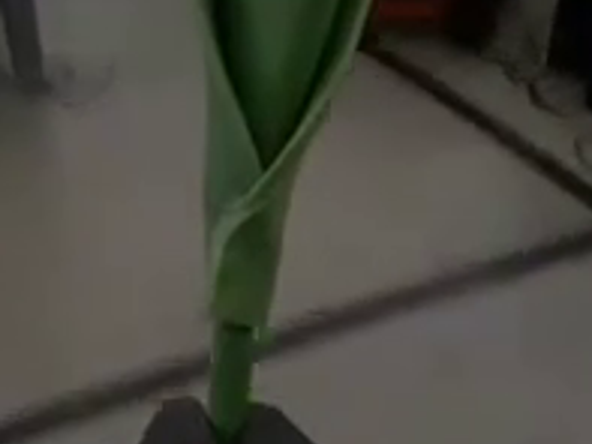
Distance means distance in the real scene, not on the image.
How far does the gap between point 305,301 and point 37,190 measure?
71.9cm

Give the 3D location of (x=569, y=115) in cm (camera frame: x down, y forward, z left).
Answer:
(-26.8, 265.0, -68.3)

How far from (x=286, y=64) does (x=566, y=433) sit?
1.733 metres

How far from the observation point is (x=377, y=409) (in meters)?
1.746

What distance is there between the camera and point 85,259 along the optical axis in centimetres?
204.9

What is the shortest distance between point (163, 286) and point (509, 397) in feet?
2.295

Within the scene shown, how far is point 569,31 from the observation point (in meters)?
2.786

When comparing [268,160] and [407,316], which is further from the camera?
[407,316]

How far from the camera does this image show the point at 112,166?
2.357 m

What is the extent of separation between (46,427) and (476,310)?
873mm

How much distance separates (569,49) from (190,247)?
4.234 ft

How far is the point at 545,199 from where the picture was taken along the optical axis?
2.324 metres

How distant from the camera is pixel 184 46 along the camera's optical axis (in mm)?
2939

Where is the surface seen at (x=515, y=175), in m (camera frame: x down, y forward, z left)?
(-0.105, 2.410, -0.502)

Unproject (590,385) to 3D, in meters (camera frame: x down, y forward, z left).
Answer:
(0.295, 1.812, -0.514)

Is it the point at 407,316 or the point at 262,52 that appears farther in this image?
the point at 407,316

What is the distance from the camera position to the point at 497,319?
1.959 meters

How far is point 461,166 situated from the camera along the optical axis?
243.5cm

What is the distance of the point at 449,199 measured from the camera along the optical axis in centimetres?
231.9

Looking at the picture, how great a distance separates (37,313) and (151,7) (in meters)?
1.547

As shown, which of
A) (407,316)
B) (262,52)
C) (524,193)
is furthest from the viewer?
(524,193)

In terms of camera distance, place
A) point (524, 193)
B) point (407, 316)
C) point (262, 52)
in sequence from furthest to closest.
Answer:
1. point (524, 193)
2. point (407, 316)
3. point (262, 52)
